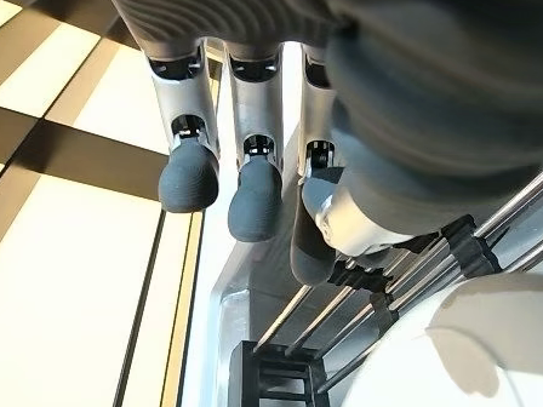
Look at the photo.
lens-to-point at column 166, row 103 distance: 131 millimeters
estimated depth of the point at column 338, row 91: 67 millimeters
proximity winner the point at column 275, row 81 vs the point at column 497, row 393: The point at column 497, row 393
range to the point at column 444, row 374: 132 millimeters
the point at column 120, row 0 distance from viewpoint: 86 millimeters
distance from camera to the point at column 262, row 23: 84 millimeters
